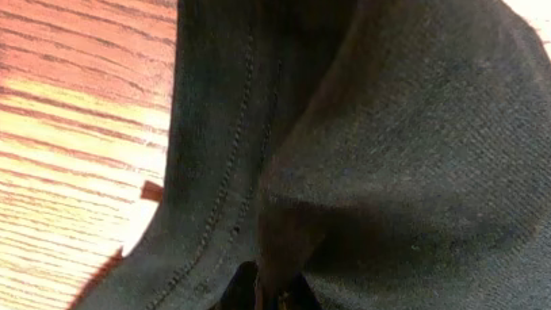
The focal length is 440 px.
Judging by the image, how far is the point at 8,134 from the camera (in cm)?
12.6

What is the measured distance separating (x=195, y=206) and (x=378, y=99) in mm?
62

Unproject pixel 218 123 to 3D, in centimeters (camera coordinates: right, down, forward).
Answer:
(-1.5, -0.9, 11.9)

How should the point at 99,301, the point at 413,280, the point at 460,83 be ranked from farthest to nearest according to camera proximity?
1. the point at 99,301
2. the point at 413,280
3. the point at 460,83

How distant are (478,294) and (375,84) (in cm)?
7.4

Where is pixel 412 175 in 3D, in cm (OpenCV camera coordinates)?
(3.6, 0.5, 11.5)

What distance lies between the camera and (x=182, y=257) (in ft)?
0.46

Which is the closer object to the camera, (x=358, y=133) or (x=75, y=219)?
(x=358, y=133)

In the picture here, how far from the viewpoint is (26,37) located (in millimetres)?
112

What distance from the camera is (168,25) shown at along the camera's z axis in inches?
4.27

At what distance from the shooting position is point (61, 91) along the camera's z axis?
11.9 centimetres

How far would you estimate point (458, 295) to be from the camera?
13.2 cm

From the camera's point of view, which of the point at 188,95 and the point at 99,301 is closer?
the point at 188,95

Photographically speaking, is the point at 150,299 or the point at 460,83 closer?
the point at 460,83

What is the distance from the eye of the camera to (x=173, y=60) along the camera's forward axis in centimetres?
11.3

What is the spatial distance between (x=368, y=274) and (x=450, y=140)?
4.8 centimetres

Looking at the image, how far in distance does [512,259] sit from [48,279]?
151 millimetres

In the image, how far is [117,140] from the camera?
4.94 inches

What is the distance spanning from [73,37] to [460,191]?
0.356 feet

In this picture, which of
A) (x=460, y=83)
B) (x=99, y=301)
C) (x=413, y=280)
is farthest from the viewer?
(x=99, y=301)

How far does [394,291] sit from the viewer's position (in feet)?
0.44

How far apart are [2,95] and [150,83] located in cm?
4.3

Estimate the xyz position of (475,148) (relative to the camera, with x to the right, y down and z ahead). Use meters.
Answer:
(0.050, -0.002, 0.111)
